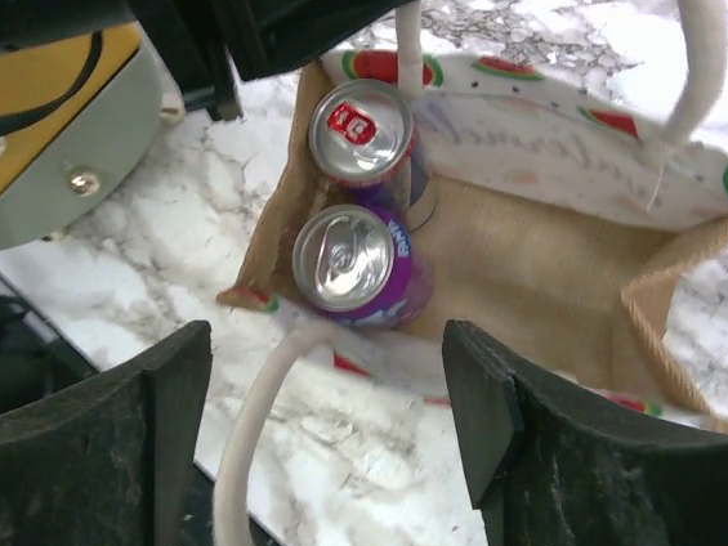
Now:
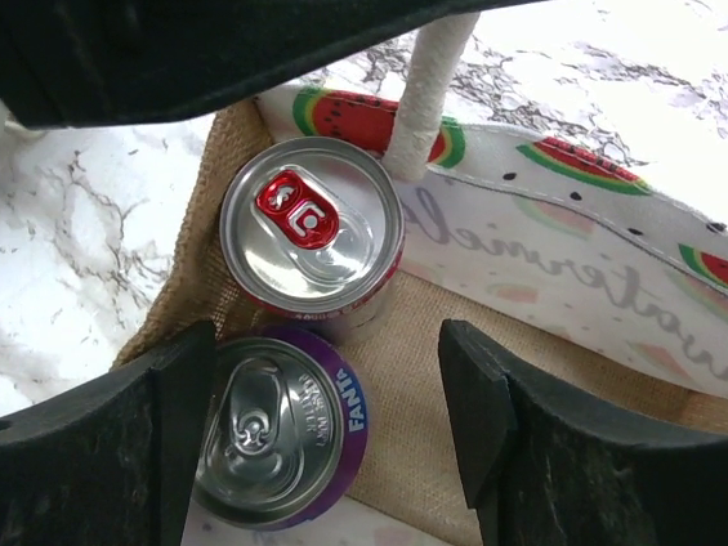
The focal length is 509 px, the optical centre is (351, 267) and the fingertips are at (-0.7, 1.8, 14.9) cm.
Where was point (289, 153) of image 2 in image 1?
[344, 92]
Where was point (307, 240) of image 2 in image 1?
[359, 139]
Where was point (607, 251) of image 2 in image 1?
[553, 124]
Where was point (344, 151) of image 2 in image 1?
[375, 85]
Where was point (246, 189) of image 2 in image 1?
[322, 117]
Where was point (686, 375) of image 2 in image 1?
[648, 215]
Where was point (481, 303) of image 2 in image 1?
[504, 191]
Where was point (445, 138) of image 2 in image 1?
[429, 67]
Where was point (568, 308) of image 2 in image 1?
[560, 180]
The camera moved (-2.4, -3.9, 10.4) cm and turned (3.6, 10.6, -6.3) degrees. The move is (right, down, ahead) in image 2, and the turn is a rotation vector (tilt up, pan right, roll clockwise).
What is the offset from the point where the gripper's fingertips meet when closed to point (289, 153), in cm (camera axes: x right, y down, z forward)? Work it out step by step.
In image 1: (344, 92)
Lens distortion: small
Without the rotation = (344, 92) rotated by (-3.6, -10.6, 6.3) degrees = (267, 120)
Shift in y = 120 - 153 = -33 px
Pixels from centre = 120 - 267 = -147 px
Depth = (focal length * move down - pixels from centre * move ahead) / shift = (509 * (-3.9) - (-147) * 10.4) / (-33) = (-1985.1 - (-1528.8)) / (-33) = -456.3 / (-33) = 13.8 cm
Right of the camera = (x - centre x) * depth / focal length = (289 - 351) * 13.8 / 509 = -1.7 cm
Down from the camera = (y - centre y) * depth / focal length = (153 - 267) * 13.8 / 509 = -3.1 cm
From the fingertips = (right, down, depth) - fingertips = (-1.7, -3.1, 13.8) - (-0.7, 1.8, 14.9) = (-1.0, -4.9, -1.1) cm
Between the fingers? no
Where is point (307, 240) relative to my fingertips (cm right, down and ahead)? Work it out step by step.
In image 1: (359, 139)
Lens distortion: small
Without the rotation = (359, 139) rotated by (-3.6, -10.6, 6.3) degrees = (277, 168)
Shift in y = 168 - 240 = -72 px
Pixels from centre = 168 - 267 = -99 px
Depth = (focal length * move down - pixels from centre * move ahead) / shift = (509 * (-3.9) - (-99) * 10.4) / (-72) = (-1985.1 - (-1029.6)) / (-72) = -955.5 / (-72) = 13.3 cm
Right of the camera = (x - centre x) * depth / focal length = (307 - 351) * 13.3 / 509 = -1.1 cm
Down from the camera = (y - centre y) * depth / focal length = (240 - 267) * 13.3 / 509 = -0.7 cm
From the fingertips = (right, down, depth) - fingertips = (-1.1, -0.7, 13.3) - (-0.7, 1.8, 14.9) = (-0.4, -2.5, -1.6) cm
Between the fingers? no
